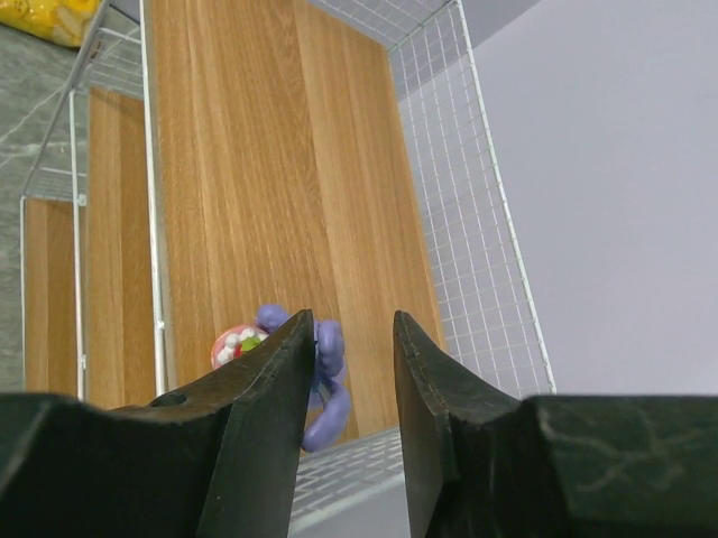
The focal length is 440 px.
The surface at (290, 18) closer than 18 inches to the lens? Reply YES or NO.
YES

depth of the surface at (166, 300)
About 7.5 inches

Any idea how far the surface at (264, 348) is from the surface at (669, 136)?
About 17.7 inches

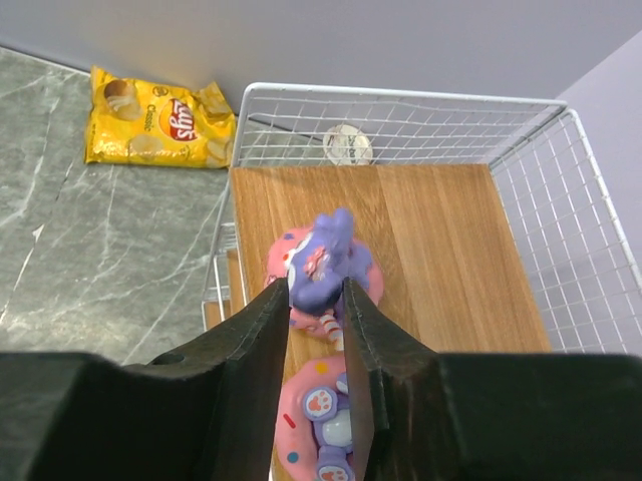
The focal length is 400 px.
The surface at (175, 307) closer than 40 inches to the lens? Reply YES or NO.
YES

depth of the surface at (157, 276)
About 23.2 inches

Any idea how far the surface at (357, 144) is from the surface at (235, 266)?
About 16.6 inches

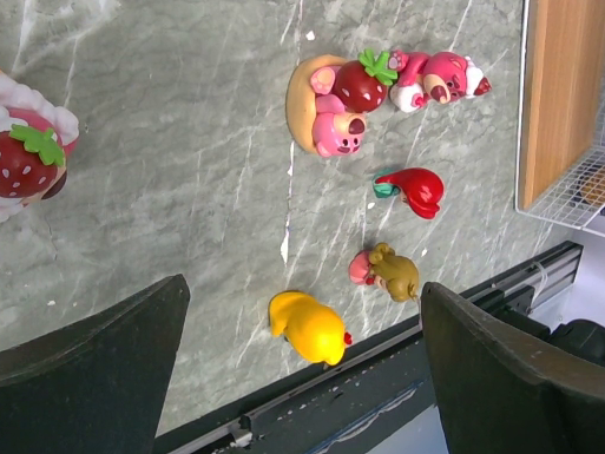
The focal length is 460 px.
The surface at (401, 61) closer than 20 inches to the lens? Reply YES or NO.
YES

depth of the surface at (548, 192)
About 22.6 inches

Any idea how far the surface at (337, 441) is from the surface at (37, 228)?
About 13.6 inches

